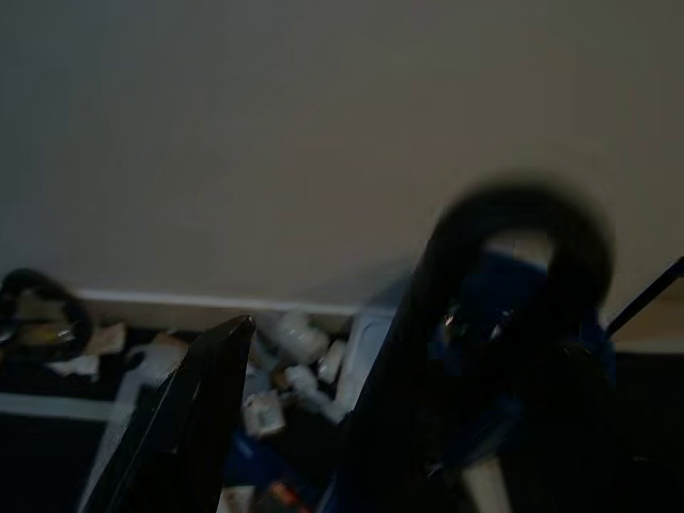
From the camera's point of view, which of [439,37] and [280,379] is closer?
[439,37]

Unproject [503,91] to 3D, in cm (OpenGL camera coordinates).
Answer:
(17.3, 16.8, -45.3)

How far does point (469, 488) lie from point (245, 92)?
60.1cm

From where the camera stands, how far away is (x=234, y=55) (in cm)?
42.2

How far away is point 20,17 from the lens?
398mm

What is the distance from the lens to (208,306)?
0.697 m

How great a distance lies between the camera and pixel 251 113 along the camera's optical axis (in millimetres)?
467

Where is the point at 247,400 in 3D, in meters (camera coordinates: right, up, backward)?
(-0.141, -0.227, -0.664)

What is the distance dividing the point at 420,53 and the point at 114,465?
0.442 metres

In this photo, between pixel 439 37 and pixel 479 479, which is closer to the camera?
pixel 439 37

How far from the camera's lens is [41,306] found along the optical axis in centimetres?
66.5

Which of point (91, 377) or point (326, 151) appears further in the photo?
point (91, 377)

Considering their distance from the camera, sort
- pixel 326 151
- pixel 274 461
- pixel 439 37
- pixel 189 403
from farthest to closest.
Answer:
pixel 274 461 > pixel 326 151 > pixel 439 37 > pixel 189 403

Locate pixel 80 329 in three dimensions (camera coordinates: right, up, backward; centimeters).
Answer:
(-39.2, -11.8, -65.7)

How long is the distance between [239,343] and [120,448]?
3.6 cm

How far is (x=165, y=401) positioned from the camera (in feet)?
0.231

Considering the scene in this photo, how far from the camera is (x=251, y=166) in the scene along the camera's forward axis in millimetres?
514

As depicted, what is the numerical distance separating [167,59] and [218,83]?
0.170ft

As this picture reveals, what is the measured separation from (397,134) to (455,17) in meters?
0.129

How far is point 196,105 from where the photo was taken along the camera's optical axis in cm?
45.9

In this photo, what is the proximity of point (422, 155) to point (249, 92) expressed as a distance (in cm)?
20.6

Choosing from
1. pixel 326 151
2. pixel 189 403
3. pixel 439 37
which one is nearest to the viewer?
pixel 189 403

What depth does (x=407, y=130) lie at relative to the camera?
0.485 m
